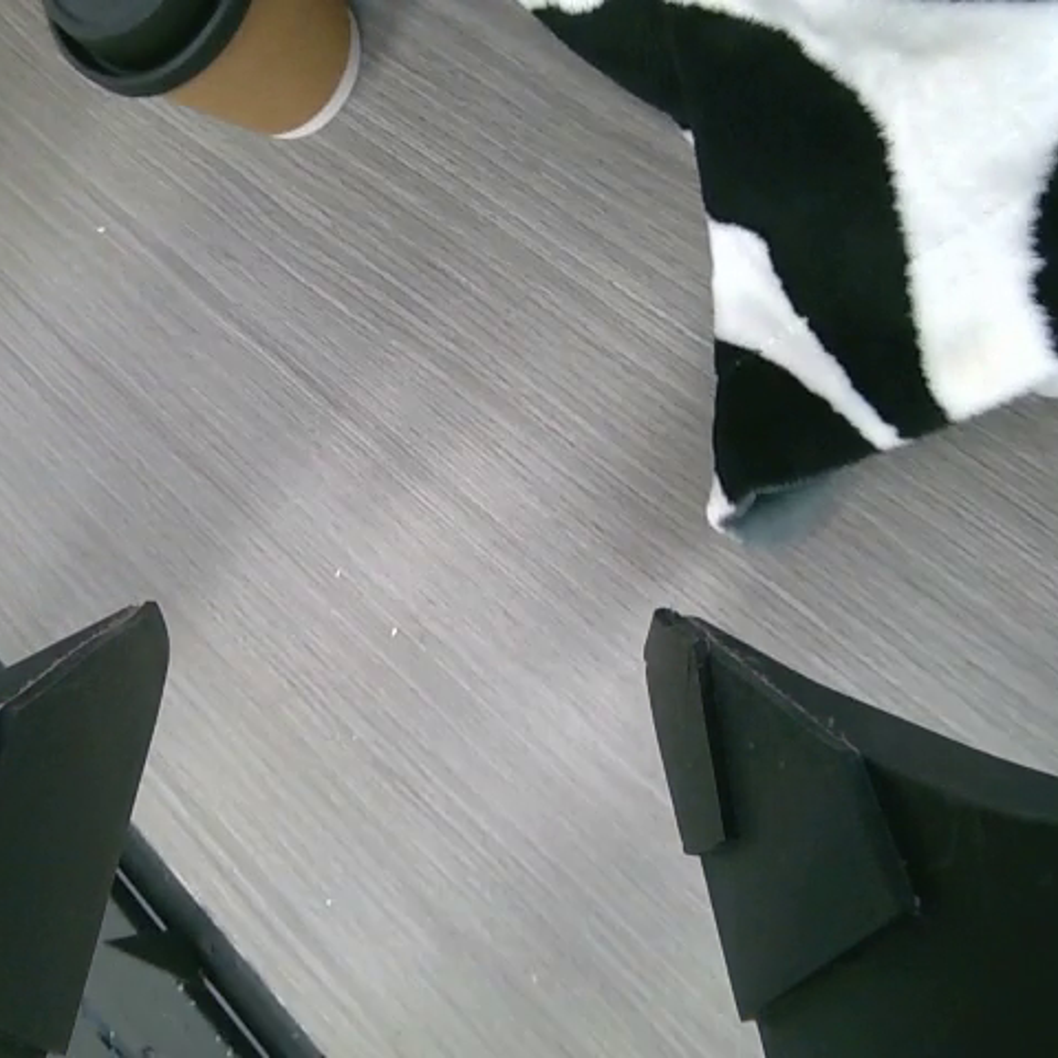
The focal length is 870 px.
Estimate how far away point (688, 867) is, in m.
0.305
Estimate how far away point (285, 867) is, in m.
0.381
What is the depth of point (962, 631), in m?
0.265
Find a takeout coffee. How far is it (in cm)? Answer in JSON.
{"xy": [270, 67], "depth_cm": 29.8}
